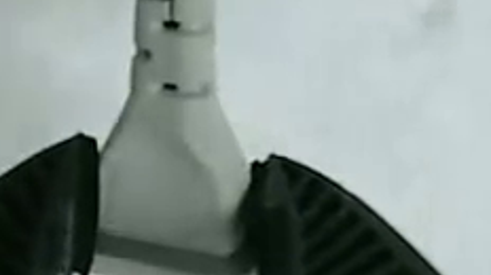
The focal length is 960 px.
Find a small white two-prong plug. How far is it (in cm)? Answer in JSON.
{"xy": [174, 166], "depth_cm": 12.2}
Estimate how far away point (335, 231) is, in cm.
11.3
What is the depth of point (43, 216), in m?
0.113
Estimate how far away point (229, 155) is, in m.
0.124
